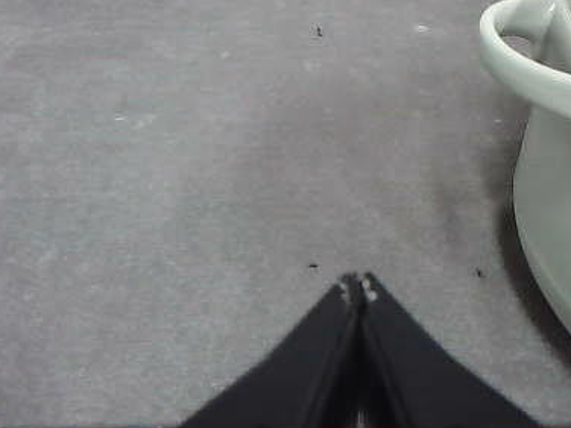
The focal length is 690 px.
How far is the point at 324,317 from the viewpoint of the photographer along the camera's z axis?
0.111 metres

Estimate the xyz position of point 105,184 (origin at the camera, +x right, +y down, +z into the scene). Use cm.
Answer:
(-8.8, -1.5, 35.3)

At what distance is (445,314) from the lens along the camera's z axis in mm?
282

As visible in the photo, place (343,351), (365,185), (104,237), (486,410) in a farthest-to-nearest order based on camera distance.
(365,185) → (104,237) → (343,351) → (486,410)

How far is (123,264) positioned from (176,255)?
22mm

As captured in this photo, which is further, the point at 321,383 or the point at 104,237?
the point at 104,237

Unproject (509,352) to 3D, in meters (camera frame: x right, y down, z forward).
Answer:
(0.087, 0.054, 0.266)

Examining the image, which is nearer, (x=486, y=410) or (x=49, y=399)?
(x=486, y=410)

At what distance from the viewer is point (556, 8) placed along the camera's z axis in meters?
0.228

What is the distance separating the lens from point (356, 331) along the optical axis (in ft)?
0.365

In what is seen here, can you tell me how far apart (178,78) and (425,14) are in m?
0.202

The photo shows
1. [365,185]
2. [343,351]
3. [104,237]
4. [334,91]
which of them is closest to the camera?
[343,351]

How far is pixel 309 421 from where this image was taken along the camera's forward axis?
83 mm

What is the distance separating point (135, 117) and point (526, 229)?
23.4 centimetres

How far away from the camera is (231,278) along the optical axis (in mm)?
301

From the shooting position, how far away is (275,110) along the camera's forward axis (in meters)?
0.407

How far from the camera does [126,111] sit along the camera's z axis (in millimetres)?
407

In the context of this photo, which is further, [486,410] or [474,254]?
[474,254]

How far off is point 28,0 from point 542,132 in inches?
16.95

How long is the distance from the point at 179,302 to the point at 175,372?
0.112 feet

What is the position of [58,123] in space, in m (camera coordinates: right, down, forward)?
(-0.125, -0.051, 0.397)

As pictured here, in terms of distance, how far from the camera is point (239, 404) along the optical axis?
8.7 centimetres

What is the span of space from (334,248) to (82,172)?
0.453ft
